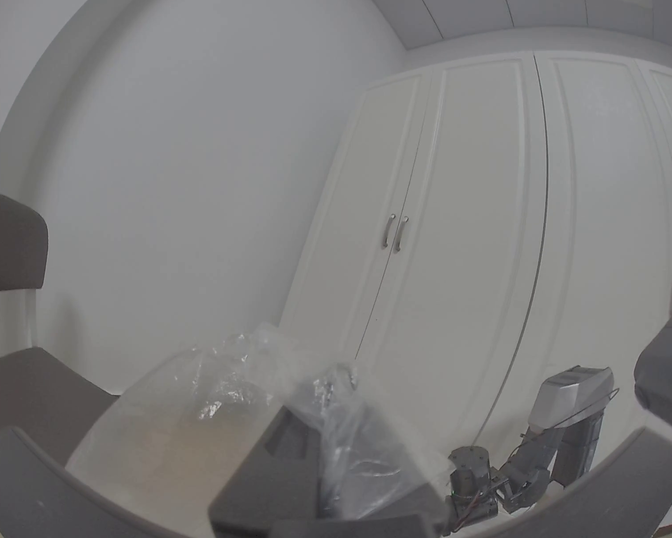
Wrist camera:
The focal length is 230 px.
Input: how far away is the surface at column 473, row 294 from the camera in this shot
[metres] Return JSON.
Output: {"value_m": 0.514}
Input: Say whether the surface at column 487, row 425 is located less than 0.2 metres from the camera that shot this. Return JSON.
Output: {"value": false}
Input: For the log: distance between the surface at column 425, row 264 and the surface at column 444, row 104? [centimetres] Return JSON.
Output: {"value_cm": 56.8}
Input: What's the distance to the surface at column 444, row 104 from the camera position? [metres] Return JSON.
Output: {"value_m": 0.633}
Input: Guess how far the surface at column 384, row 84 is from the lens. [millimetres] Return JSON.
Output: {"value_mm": 832}
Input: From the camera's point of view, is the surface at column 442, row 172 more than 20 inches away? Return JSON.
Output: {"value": true}
